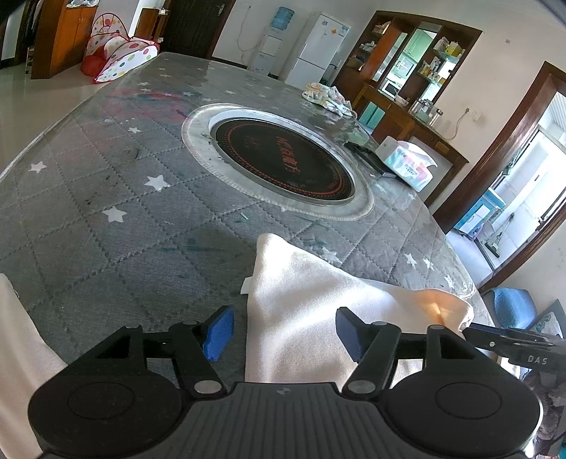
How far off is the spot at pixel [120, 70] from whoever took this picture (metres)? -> 1.687 m
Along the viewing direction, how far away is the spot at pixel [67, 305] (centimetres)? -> 12.0 cm
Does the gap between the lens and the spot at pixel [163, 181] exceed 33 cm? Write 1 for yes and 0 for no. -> 0
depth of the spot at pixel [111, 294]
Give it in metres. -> 0.142 m
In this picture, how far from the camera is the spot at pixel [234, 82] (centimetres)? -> 56.8 cm
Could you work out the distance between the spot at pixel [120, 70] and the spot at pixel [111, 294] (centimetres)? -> 271.7 cm
